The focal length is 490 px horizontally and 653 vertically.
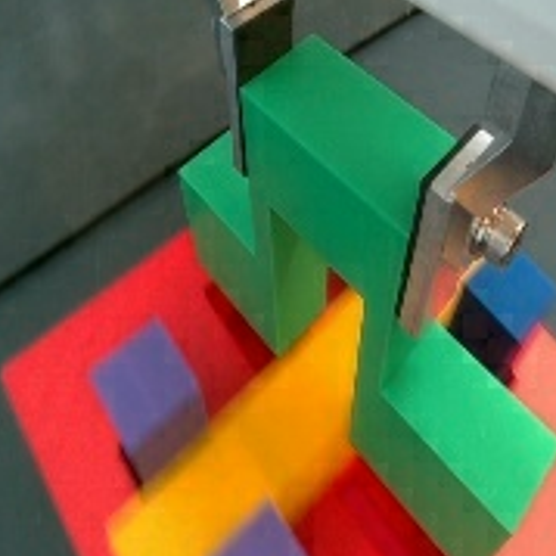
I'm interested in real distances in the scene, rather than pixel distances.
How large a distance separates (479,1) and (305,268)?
14.3 cm

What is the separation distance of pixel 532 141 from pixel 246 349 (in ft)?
0.709

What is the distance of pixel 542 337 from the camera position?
250 mm

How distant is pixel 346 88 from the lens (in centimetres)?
15.0

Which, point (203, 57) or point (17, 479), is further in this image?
point (203, 57)

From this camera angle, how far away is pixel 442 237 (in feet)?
0.359

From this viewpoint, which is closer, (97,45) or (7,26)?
(7,26)

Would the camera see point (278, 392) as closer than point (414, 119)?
No

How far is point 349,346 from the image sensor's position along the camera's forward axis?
0.707 feet

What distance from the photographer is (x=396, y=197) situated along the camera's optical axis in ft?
0.417

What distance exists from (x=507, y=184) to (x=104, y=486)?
0.191 m

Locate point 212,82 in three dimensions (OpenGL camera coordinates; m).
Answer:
(-0.050, 0.112, -0.384)

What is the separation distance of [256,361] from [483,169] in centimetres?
20.1

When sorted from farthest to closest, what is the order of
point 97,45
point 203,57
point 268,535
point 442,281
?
point 203,57 → point 97,45 → point 268,535 → point 442,281

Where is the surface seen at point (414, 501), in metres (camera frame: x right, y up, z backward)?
(0.053, -0.065, -0.182)

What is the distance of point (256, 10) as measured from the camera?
146 mm

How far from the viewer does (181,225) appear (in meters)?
0.356

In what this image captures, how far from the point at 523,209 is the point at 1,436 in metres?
0.373

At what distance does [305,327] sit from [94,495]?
0.109 meters

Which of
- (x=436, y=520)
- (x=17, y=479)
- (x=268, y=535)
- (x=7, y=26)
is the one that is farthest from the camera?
(x=7, y=26)

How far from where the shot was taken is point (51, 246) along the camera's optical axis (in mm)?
340

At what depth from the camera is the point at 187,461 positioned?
7.55 inches

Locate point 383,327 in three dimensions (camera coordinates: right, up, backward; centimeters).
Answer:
(3.2, -1.1, -14.6)
